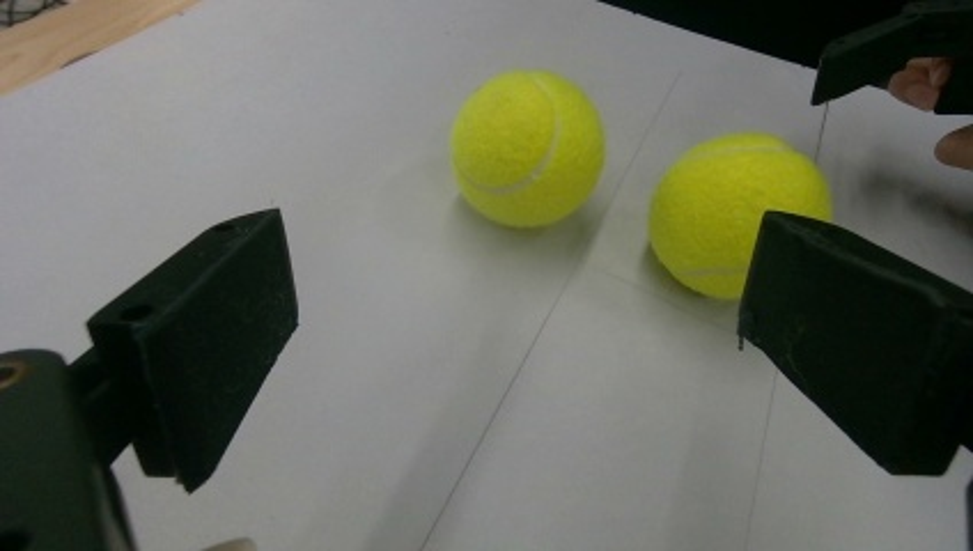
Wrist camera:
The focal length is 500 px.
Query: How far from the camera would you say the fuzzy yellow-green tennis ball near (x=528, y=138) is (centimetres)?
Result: 18.7 centimetres.
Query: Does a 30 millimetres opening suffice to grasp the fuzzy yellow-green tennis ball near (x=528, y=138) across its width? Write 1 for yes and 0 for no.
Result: 0
